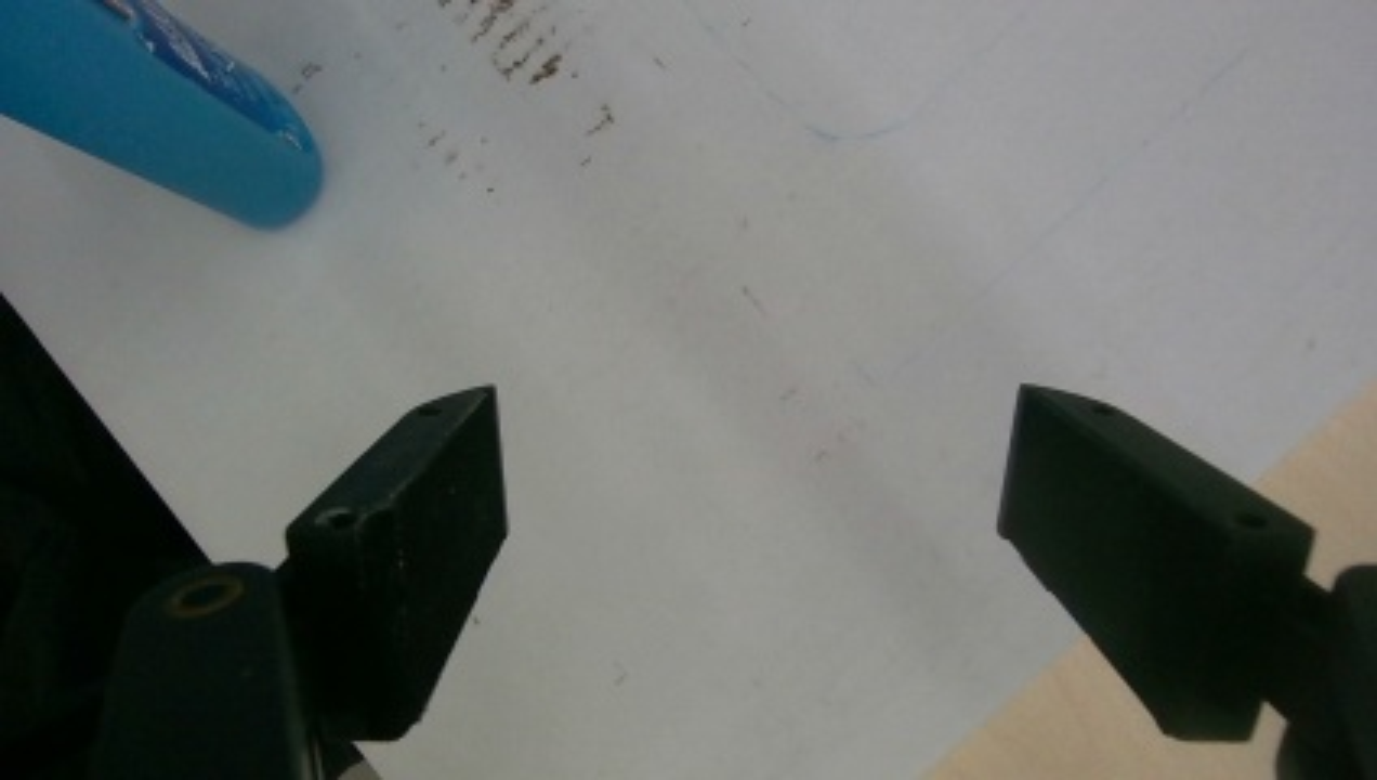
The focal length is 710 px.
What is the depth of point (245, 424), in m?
0.29
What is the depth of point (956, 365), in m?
0.28
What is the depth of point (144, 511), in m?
0.45
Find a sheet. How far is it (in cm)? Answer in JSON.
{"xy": [781, 245], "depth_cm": 28.5}
